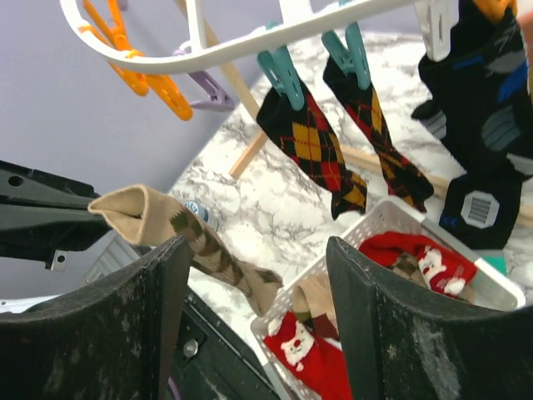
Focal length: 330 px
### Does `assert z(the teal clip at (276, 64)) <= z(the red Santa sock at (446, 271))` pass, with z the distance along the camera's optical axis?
yes

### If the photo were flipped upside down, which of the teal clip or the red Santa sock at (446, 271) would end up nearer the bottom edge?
the teal clip

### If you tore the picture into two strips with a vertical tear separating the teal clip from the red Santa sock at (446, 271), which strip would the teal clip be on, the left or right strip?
left

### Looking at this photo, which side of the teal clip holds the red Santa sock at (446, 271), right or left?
right

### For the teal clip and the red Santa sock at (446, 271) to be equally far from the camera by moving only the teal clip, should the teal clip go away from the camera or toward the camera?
away from the camera

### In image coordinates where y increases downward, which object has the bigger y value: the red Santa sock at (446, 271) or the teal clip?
the red Santa sock

